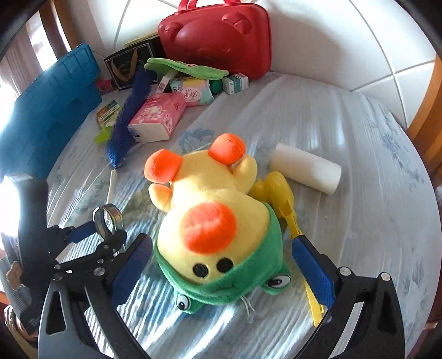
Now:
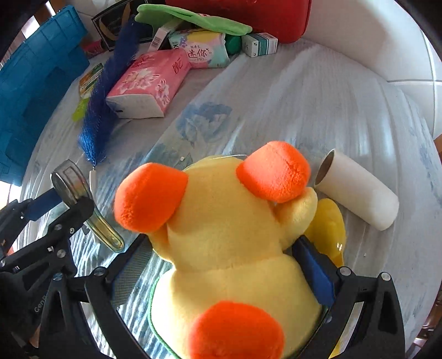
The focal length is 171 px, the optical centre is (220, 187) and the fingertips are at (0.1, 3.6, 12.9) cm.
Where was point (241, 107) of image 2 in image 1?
[221, 129]
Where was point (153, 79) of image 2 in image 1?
[161, 113]
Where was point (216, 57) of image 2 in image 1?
[204, 97]
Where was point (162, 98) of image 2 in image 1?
[168, 127]
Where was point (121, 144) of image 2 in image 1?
[138, 158]
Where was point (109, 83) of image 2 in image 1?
[130, 115]
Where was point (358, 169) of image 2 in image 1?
[302, 152]
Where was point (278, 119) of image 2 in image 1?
[245, 134]
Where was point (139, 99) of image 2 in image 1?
[152, 127]
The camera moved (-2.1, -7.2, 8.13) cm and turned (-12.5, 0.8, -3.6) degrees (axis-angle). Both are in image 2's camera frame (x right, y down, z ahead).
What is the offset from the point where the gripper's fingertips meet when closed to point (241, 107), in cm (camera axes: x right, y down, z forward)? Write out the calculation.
In image 1: (221, 129)
Lens distortion: too large to triangulate
Estimated depth ≈ 20.0 cm
Right of the camera ≈ 2.7 cm
Down from the camera ≈ -10.1 cm
From the fingertips = (right, down, depth) - fingertips = (2.7, -10.1, 20.0) - (0.1, 3.6, 12.9) = (2.6, -13.7, 7.1) cm
Would closing now pinch that exact spot? no
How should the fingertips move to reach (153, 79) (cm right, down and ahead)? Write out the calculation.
In image 1: (161, 113)
Lens distortion: too large to triangulate
Estimated depth ≈ 17.1 cm
Right of the camera ≈ -8.4 cm
Down from the camera ≈ -13.5 cm
From the fingertips = (right, down, depth) - fingertips = (-8.4, -13.5, 17.1) - (0.1, 3.6, 12.9) = (-8.5, -17.1, 4.2) cm
Would closing now pinch that exact spot? no
